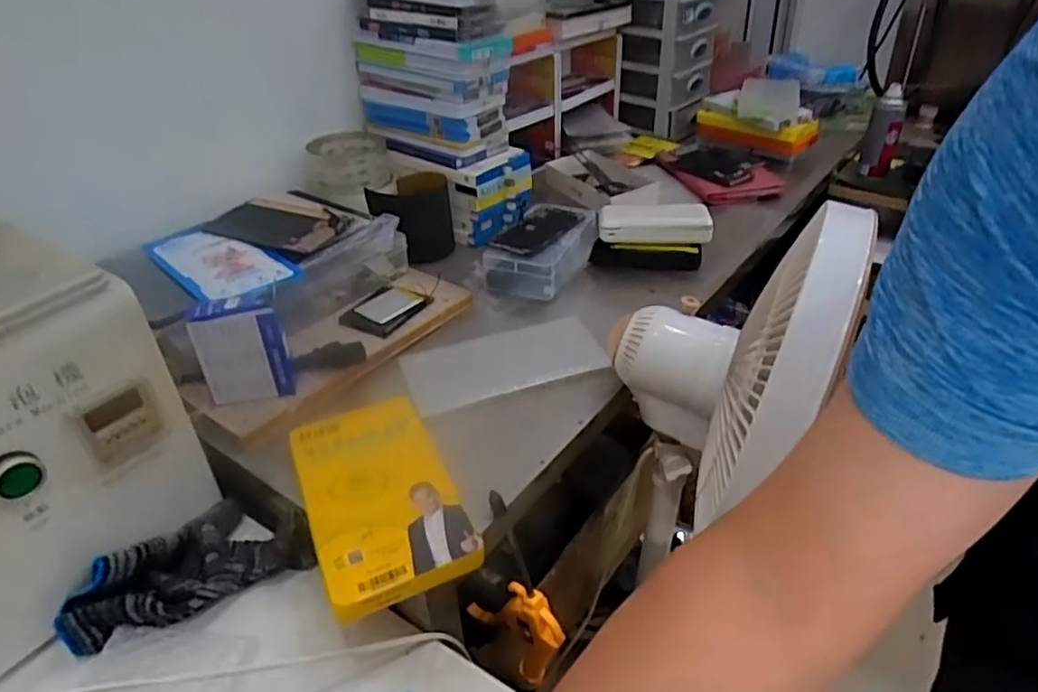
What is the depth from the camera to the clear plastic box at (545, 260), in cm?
81.6
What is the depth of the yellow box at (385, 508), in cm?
50.1
